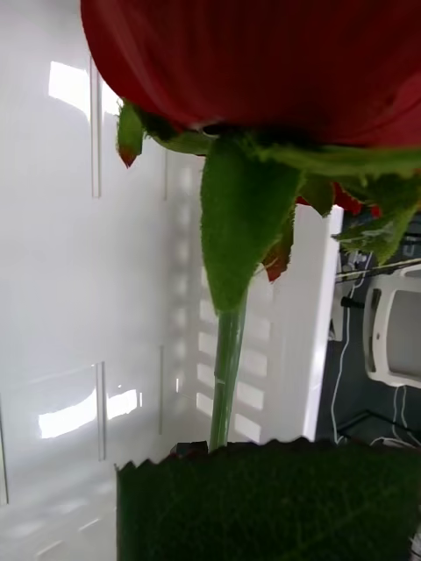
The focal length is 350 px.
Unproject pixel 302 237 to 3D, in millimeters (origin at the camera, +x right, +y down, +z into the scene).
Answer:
(57, -27, 206)

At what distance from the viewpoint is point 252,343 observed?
0.234m

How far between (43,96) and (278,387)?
8.53 inches

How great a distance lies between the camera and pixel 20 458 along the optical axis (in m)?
0.201

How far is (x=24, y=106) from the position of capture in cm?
17.4

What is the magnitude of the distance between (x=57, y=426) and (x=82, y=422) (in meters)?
0.016

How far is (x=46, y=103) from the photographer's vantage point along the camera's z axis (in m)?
0.181

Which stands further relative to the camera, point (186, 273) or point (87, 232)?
point (186, 273)

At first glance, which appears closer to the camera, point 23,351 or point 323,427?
point 23,351

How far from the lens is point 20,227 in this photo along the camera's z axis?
0.596ft

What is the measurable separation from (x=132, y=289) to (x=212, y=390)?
0.098m

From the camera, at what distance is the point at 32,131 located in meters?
0.178

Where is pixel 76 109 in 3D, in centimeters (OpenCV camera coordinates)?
(-7.2, -9.6, 19.0)

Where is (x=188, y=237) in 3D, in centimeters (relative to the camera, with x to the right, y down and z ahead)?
(-1.3, -3.2, 24.9)

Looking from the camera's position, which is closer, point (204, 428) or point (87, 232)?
point (87, 232)

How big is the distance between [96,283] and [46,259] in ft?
0.107

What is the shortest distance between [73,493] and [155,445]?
63 mm

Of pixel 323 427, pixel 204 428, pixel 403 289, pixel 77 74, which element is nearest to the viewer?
pixel 77 74

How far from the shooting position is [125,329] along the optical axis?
23.3cm

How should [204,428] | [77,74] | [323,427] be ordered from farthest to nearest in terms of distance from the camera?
[323,427] > [204,428] > [77,74]

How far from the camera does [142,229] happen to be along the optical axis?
0.228 metres

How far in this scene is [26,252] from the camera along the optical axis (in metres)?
0.183

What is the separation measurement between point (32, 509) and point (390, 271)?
143.7cm
